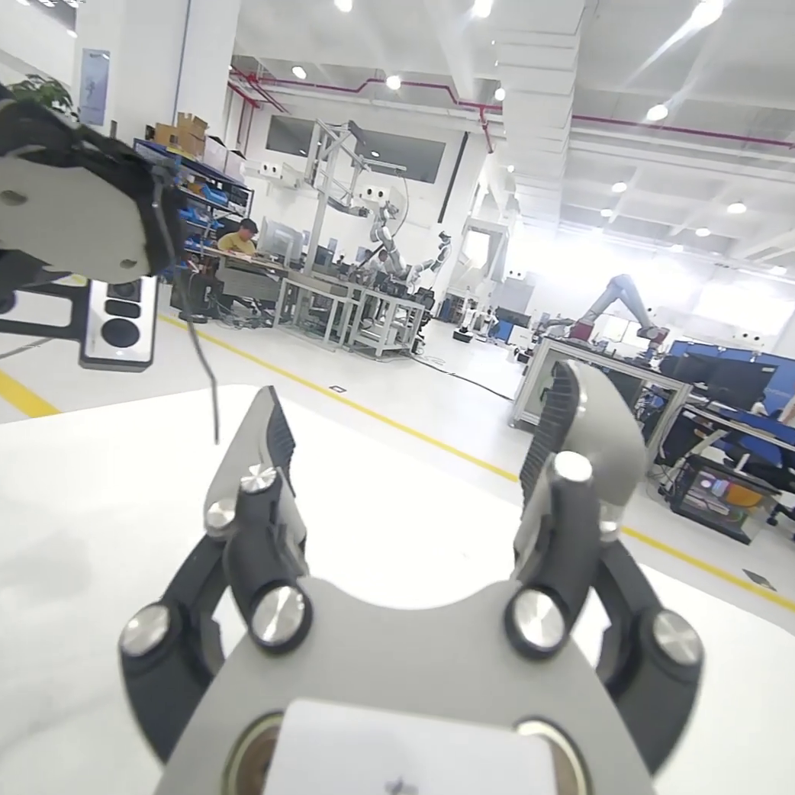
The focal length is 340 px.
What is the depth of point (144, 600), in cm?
26.3
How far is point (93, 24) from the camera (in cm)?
343.9
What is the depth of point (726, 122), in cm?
426.9
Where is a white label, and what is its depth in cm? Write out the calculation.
Position in the image: (336, 754)
Opposite edges: (275, 752), (550, 752)
Apparent size = 550 - 275 = 275 px
Physical size: about 3.6 cm
Distance from the camera = focal length * physical size / apparent size = 340 * 3.6 / 275 = 4.5 cm
